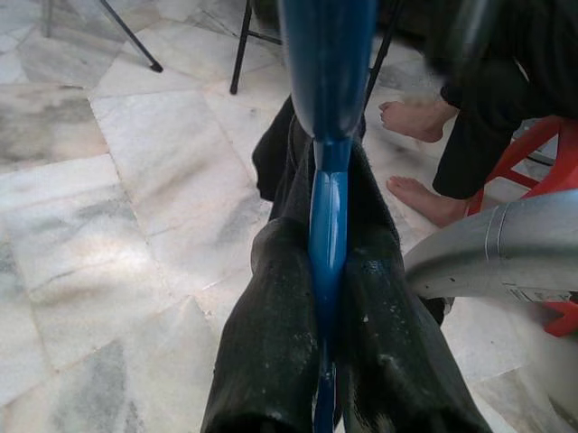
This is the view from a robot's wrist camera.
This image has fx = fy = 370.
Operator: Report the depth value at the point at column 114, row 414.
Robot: Its depth is about 69.4 cm.
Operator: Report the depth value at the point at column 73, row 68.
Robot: Its depth is about 112.8 cm.
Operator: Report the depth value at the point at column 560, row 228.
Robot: Its depth is about 30.9 cm.
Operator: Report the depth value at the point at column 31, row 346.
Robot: Its depth is about 72.9 cm.
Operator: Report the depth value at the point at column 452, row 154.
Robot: Its depth is about 78.8 cm.
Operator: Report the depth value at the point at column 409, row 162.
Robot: Its depth is about 109.0 cm.
